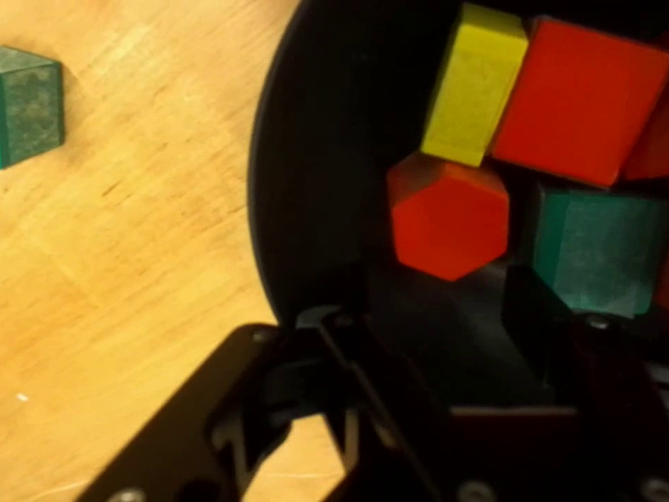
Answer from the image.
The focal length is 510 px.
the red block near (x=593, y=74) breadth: 0.035 meters
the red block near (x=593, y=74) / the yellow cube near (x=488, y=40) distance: 0.028 meters
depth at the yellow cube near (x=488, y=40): 0.128 meters
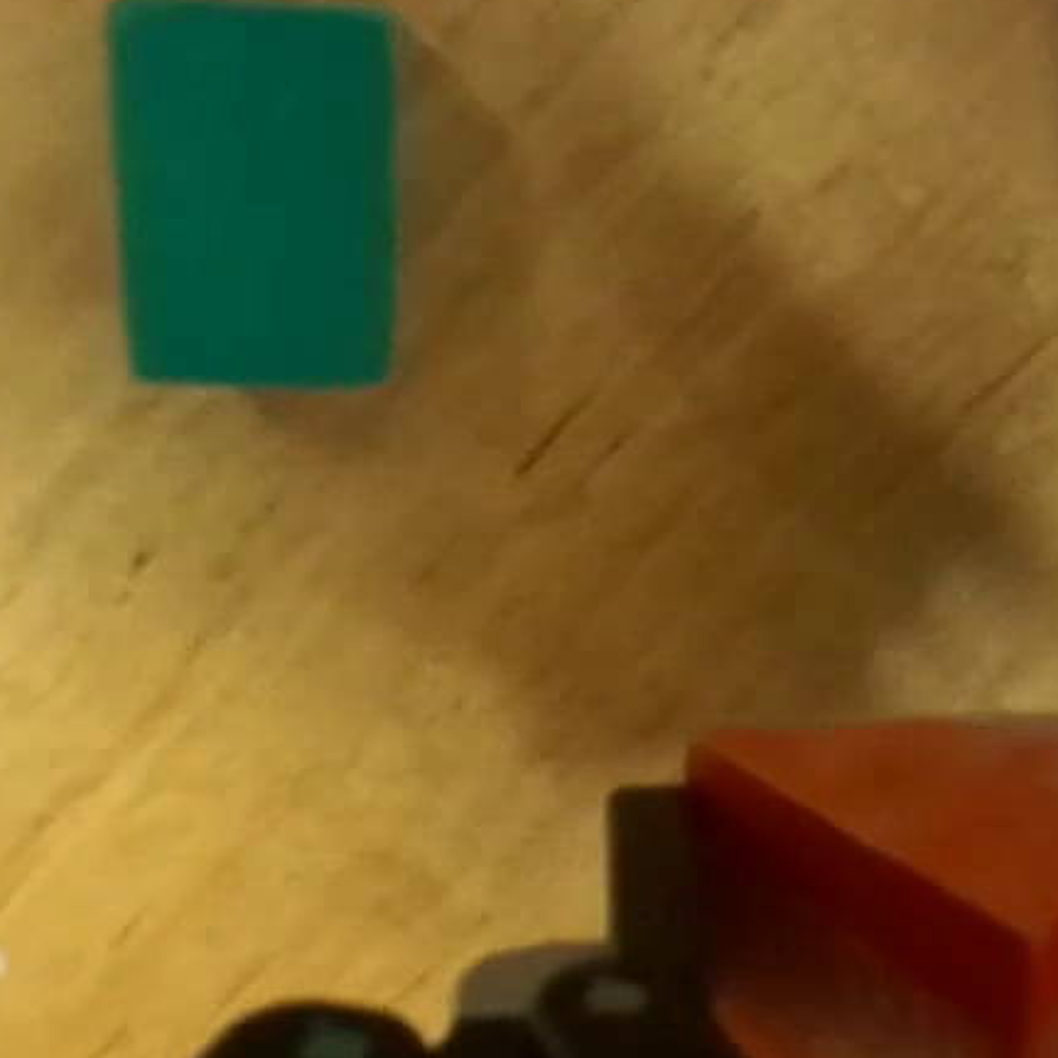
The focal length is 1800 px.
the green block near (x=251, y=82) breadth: 0.024 meters
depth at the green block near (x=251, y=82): 0.154 meters
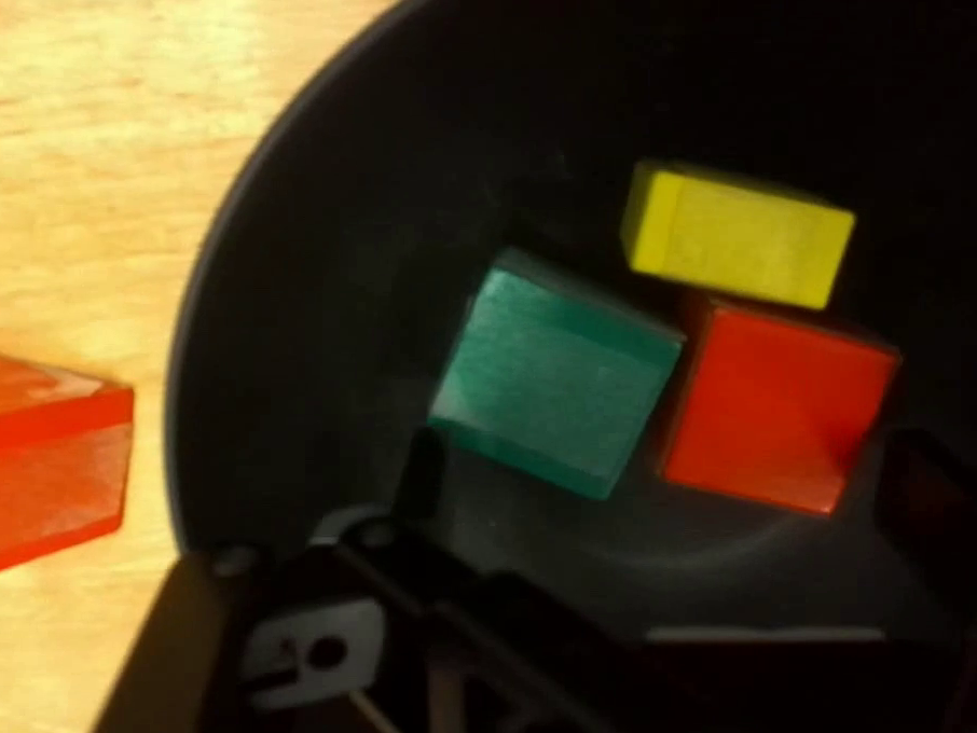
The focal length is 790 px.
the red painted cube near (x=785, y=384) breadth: 0.038 meters
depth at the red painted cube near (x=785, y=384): 0.150 meters
